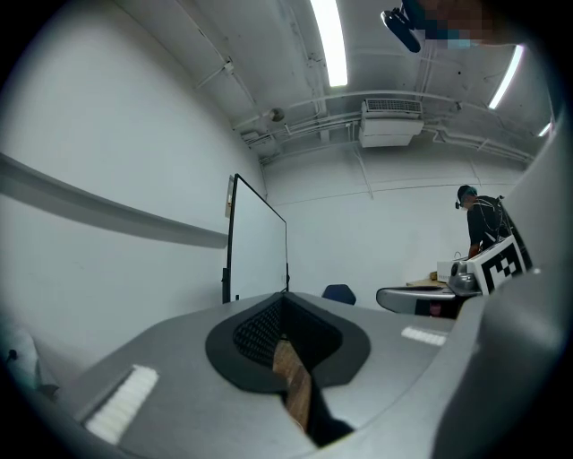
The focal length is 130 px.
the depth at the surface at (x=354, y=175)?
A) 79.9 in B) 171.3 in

A)

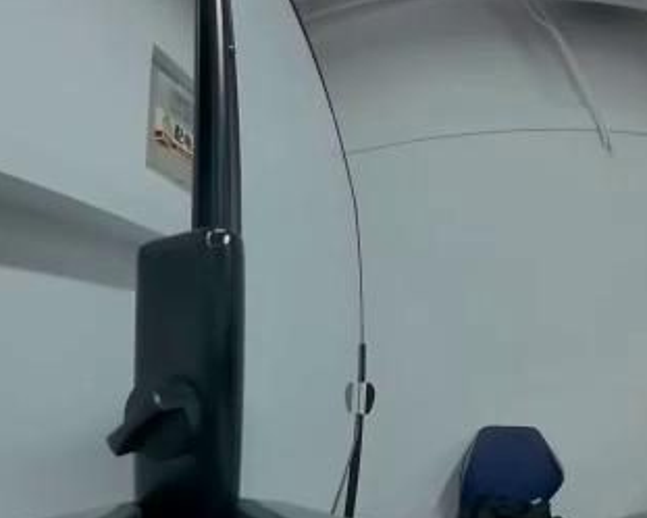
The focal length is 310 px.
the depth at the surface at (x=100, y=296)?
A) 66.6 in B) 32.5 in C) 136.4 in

B)

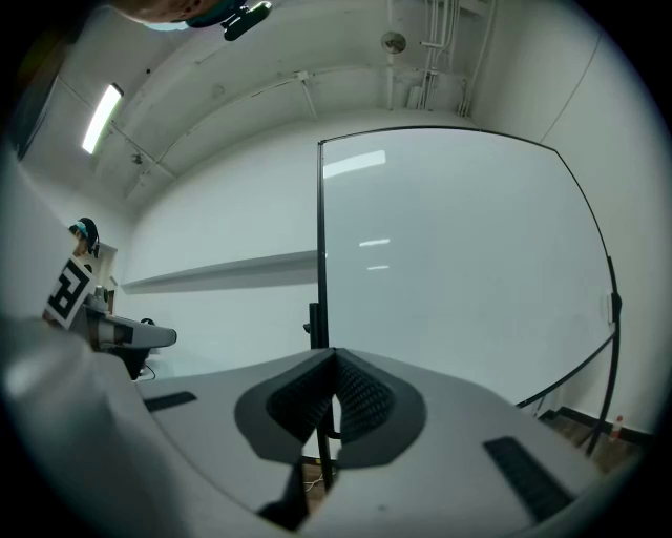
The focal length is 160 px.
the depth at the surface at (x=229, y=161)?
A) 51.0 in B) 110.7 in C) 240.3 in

A)

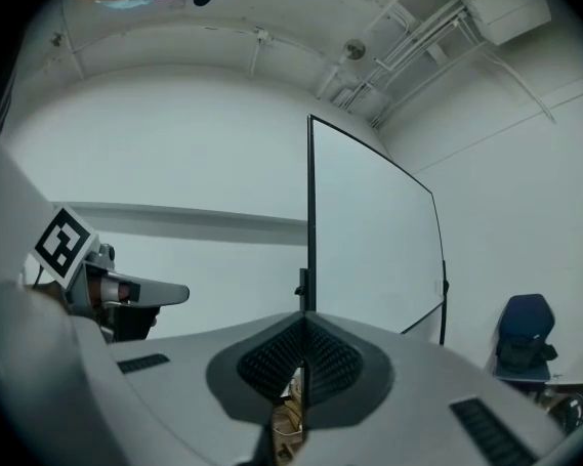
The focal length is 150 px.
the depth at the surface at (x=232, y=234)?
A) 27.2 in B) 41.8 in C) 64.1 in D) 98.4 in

B)

